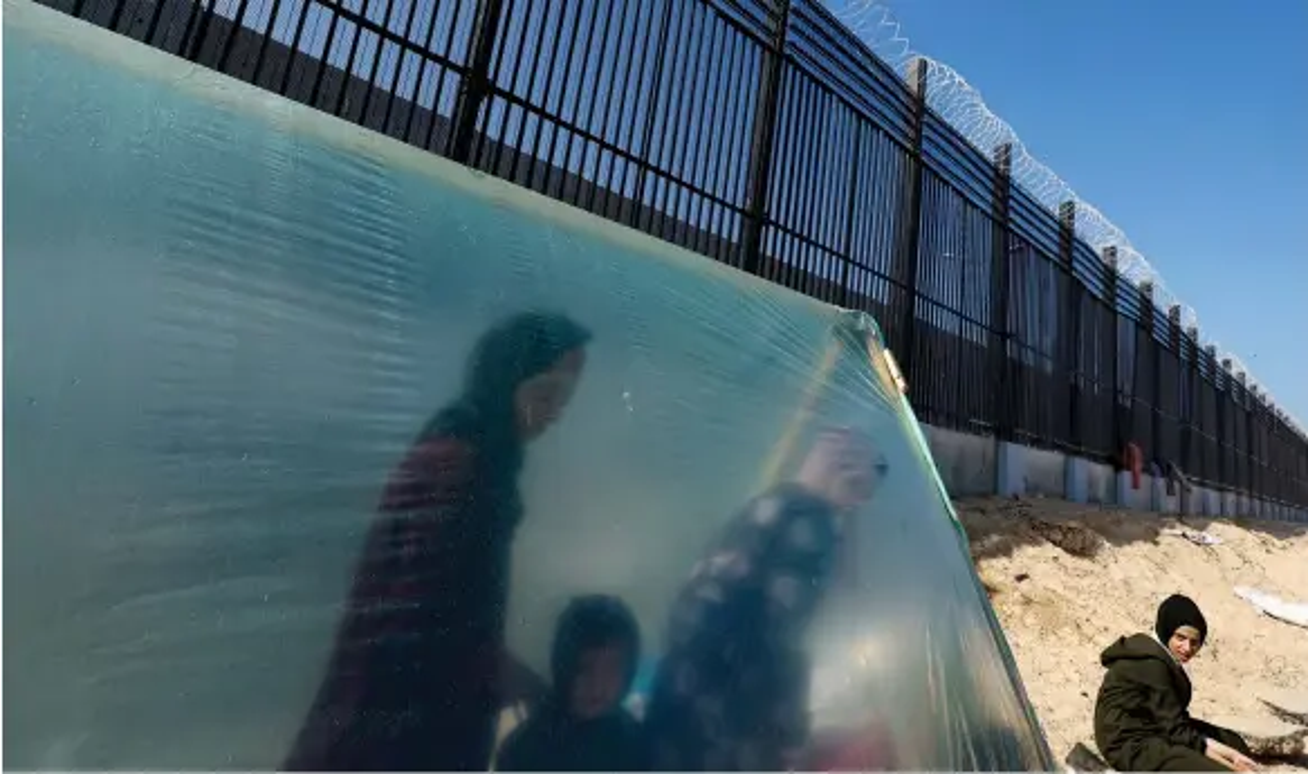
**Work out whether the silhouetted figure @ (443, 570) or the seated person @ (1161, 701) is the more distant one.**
The seated person.

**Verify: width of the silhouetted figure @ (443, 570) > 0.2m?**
Yes.

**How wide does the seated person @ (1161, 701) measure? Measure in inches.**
Around 17.0in.

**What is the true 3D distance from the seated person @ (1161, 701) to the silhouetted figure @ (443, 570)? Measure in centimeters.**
Around 341.7cm.

